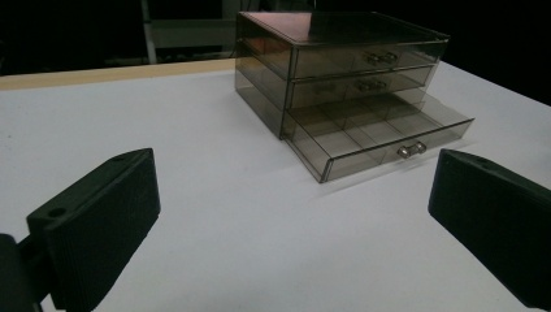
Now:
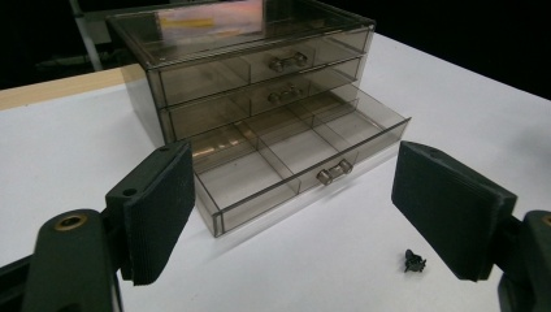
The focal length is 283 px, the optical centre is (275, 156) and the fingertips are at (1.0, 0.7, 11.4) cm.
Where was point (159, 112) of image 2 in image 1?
[288, 82]
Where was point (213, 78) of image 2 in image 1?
[328, 62]
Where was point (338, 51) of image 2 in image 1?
[416, 57]
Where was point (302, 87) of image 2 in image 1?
[385, 82]
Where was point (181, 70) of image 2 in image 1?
[310, 51]
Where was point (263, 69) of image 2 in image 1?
[362, 62]
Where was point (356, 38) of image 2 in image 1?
[431, 49]
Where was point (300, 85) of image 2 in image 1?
[384, 80]
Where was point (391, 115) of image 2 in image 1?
[455, 116]
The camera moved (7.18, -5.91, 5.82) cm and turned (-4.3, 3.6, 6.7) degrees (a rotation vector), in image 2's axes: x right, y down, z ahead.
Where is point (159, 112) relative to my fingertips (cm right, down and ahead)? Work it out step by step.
In image 1: (288, 82)
Lens distortion: small
Without the rotation = (288, 82) rotated by (4.3, -3.6, -6.7) degrees = (260, 59)
Parallax in x = 260 - 159 = 101 px
Pixels from centre = 260 - 275 = -15 px
Depth = (focal length * move right - pixels from centre * move ahead) / parallax = (283 * 7.18 - (-15) * 5.82) / 101 = (2031.94 - (-87.3)) / 101 = 2119.24 / 101 = 21.0 cm
Right of the camera = (x - centre x) * depth / focal length = (159 - 275) * 21.0 / 283 = -8.6 cm
Down from the camera = (y - centre y) * depth / focal length = (112 - 156) * 21.0 / 283 = -3.3 cm
Offset = (right, down, depth) - fingertips = (-8.6, -3.3, 21.0) - (1.0, 0.7, 11.4) = (-9.6, -4.0, 9.6) cm
Between the fingers? no
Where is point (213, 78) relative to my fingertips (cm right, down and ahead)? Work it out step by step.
In image 1: (328, 62)
Lens distortion: small
Without the rotation = (328, 62) rotated by (4.3, -3.6, -6.7) degrees = (298, 34)
Parallax in x = 298 - 213 = 85 px
Pixels from centre = 298 - 275 = 23 px
Depth = (focal length * move right - pixels from centre * move ahead) / parallax = (283 * 7.18 - 23 * 5.82) / 85 = (2031.94 - 133.86) / 85 = 1898.08 / 85 = 22.3 cm
Right of the camera = (x - centre x) * depth / focal length = (213 - 275) * 22.3 / 283 = -4.9 cm
Down from the camera = (y - centre y) * depth / focal length = (78 - 156) * 22.3 / 283 = -6.1 cm
Offset = (right, down, depth) - fingertips = (-4.9, -6.1, 22.3) - (1.0, 0.7, 11.4) = (-5.9, -6.8, 10.9) cm
Between the fingers? no
